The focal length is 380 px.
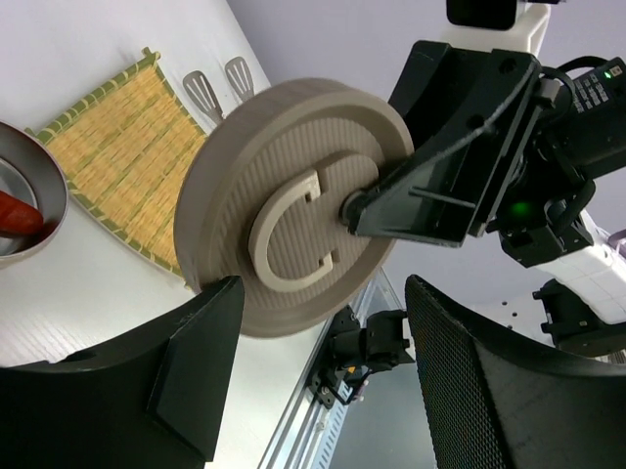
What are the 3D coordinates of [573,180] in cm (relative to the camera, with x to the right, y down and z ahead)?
(18.5, -4.0, 27.4)

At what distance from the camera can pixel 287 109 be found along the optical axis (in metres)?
0.123

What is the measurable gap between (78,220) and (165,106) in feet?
0.643

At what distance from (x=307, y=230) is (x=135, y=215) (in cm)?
31.8

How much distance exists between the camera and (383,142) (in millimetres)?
168

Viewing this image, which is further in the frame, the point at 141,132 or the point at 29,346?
the point at 141,132

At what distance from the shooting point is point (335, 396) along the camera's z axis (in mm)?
626

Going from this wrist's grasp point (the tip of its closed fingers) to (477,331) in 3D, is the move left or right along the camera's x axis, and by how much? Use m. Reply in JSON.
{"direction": "right", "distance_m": 0.036}

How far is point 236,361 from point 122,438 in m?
0.444

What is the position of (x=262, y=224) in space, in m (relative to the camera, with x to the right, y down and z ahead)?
(-0.020, -0.004, 0.141)

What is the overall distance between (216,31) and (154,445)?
0.686 m

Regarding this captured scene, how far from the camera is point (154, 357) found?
0.076 metres

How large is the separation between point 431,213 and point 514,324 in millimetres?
383

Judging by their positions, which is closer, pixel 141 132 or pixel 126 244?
pixel 126 244

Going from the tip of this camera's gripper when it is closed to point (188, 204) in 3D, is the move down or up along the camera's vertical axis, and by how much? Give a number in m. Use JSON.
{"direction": "up", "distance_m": 0.030}

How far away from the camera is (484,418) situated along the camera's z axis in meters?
0.074

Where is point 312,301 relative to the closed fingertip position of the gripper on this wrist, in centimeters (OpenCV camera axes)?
(-0.4, 1.4, 4.3)

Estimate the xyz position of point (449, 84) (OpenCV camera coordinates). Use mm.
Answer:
(73, -84, 211)

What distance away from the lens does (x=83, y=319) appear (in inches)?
13.72

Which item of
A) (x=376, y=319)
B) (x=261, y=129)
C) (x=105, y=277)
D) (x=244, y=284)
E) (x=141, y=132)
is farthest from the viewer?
(x=376, y=319)

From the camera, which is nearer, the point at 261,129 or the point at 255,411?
the point at 261,129

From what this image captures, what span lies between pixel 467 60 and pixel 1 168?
14.49 inches

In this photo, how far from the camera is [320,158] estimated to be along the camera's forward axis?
151 millimetres

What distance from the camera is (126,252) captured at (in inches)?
15.78

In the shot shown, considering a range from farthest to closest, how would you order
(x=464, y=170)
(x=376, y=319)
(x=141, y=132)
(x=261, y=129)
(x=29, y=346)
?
(x=376, y=319)
(x=141, y=132)
(x=29, y=346)
(x=464, y=170)
(x=261, y=129)

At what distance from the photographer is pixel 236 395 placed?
1.550ft

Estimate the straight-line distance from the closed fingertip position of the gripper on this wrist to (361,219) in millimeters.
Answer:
33
